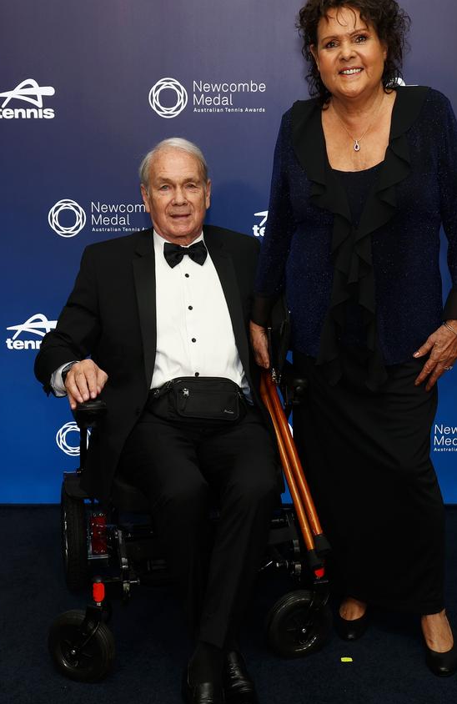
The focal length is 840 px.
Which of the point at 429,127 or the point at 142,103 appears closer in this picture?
the point at 429,127

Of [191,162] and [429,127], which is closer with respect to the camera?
[429,127]

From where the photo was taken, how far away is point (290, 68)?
3.54 m

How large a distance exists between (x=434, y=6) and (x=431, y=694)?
2.67 m

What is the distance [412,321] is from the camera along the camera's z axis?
2.42 m

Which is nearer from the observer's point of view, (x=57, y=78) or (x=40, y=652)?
(x=40, y=652)

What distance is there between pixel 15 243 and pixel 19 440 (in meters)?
0.90

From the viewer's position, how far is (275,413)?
271cm

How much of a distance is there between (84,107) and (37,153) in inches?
11.3

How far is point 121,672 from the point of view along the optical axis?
8.38 feet

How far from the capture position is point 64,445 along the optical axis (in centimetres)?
390

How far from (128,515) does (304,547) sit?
1.47 meters

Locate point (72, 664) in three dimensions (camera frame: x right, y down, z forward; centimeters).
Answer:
(-47, 94, 250)

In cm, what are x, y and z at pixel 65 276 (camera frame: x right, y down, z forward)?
(-73, -34, 375)

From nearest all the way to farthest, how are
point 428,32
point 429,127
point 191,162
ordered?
point 429,127
point 191,162
point 428,32

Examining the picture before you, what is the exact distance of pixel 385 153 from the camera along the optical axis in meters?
2.33

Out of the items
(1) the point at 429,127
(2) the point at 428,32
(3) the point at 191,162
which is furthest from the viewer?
(2) the point at 428,32

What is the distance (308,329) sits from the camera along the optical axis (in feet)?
8.35

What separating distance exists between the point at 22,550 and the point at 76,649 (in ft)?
3.58

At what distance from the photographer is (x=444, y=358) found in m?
2.43

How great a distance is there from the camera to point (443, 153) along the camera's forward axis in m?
2.29

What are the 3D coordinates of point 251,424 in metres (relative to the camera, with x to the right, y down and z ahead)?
(0.08, 0.24, 2.74)

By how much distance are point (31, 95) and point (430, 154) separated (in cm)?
199
